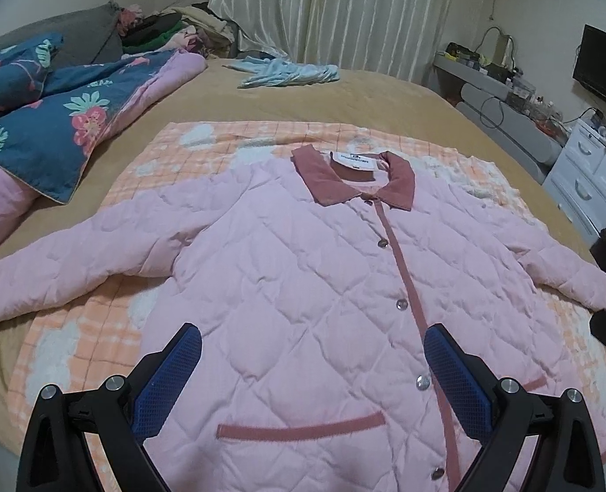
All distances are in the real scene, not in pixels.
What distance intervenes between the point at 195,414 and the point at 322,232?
0.270 metres

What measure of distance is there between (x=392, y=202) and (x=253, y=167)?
248 millimetres

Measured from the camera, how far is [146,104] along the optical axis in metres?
0.695

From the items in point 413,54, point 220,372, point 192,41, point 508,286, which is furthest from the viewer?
point 413,54

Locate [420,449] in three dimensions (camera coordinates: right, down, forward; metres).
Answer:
(0.103, 0.181, 0.175)

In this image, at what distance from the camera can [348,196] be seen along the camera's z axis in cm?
42.9

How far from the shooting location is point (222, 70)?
115.0cm

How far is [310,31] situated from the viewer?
1.959 metres

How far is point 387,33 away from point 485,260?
266.1 cm

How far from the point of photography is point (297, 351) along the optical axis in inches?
9.50

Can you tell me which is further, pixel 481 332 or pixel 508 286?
pixel 508 286

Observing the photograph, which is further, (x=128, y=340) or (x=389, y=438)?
(x=128, y=340)

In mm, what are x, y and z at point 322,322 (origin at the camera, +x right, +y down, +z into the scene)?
(20, 77, 268)

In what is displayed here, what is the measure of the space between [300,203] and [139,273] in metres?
0.248

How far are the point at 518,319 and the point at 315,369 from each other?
0.961 feet

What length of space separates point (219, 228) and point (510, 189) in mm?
737

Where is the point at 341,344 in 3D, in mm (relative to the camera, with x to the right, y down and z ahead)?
(37, 96, 251)

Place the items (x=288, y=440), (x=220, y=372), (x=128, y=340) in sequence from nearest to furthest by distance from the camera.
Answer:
(x=288, y=440)
(x=220, y=372)
(x=128, y=340)

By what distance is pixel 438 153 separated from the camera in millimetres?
622

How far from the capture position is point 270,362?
23.0 cm

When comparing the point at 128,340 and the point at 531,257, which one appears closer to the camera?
the point at 128,340

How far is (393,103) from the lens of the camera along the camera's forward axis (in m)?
0.956

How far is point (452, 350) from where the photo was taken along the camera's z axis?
0.083 metres
